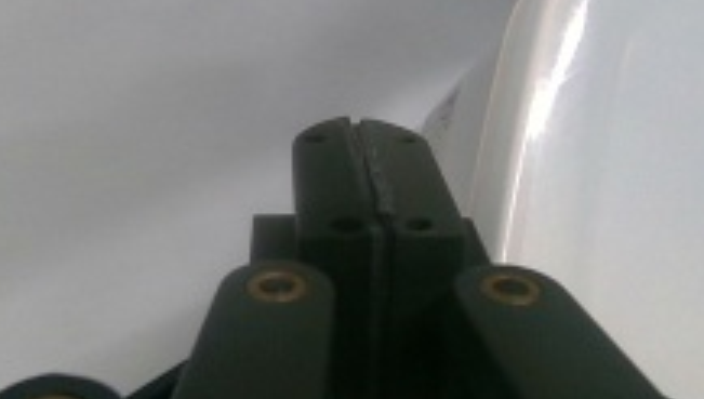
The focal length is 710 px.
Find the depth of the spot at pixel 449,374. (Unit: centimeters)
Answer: 8.1 centimeters
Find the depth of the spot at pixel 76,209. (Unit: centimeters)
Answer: 13.6 centimeters
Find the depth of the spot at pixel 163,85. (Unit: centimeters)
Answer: 14.7 centimeters
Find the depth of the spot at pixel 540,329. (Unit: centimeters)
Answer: 7.2 centimeters
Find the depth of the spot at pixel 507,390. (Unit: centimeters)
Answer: 6.5 centimeters
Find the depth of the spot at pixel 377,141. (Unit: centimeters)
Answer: 11.2 centimeters
